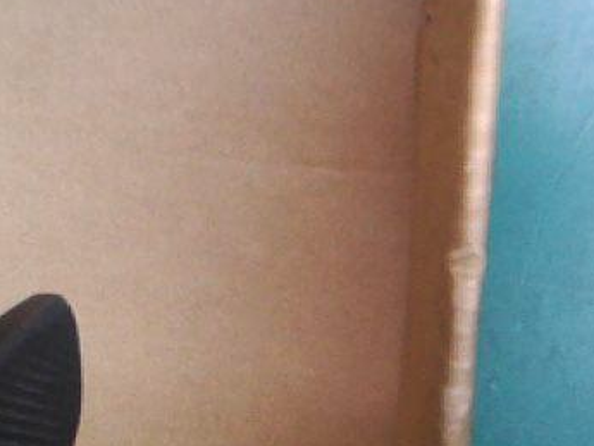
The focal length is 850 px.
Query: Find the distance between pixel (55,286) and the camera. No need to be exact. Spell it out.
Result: Nine inches
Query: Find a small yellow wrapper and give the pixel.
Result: Not in view
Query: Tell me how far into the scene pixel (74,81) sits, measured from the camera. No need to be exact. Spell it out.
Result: Eight inches
